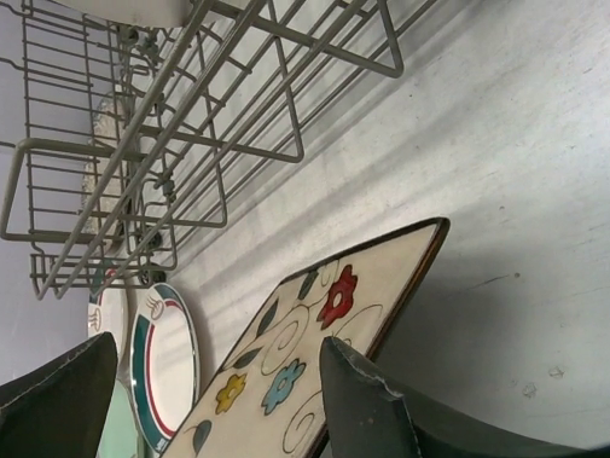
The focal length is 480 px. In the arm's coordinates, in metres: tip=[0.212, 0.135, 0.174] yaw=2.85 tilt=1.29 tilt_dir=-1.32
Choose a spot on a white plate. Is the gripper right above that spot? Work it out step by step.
White plate: at (166, 352)
Going straight down, the gripper lands at: (513, 346)
Error right in the image ~ -0.419 m
Error up in the image ~ -0.018 m
Image right, in the arm's axes = (cos(yaw), sin(yaw)) = (cos(2.85), sin(2.85)) = (-0.958, 0.287)
Image up, in the arm's axes = (-sin(yaw), cos(yaw)) = (-0.287, -0.958)
Move = error right * image right + error up * image up = -0.419 * (-0.958, 0.287) + (-0.018) * (-0.287, -0.958) = (0.407, -0.103) m
New position = tip + move = (0.212, 0.135) + (0.407, -0.103) = (0.619, 0.032) m
Length of the move = sqrt(0.407**2 + (-0.103)**2) = 0.420 m
Lined up (within 0.02 m)? 0.420 >= 0.02, so no
